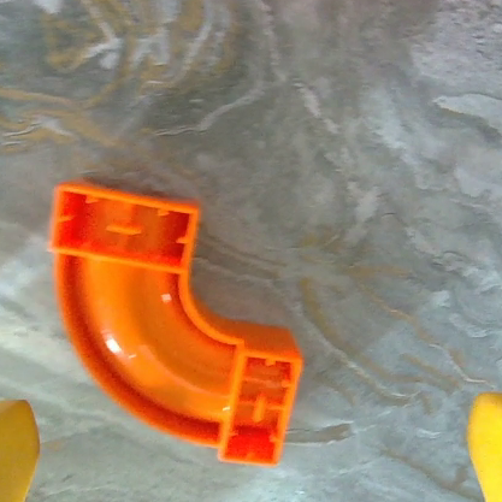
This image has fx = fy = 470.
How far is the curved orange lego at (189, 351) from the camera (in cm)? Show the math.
Physical size ≈ 8.8 cm
Opposite edges: (65, 183), (273, 465)
Size in the image = √((273 − 65)² + (465 − 183)²) = 350 px
Depth = focal length × physical size / size in the image = 470 × 8.8 / 350 = 11.8 cm
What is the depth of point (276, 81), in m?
0.120
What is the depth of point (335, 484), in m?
0.148
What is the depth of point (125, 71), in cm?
11.7
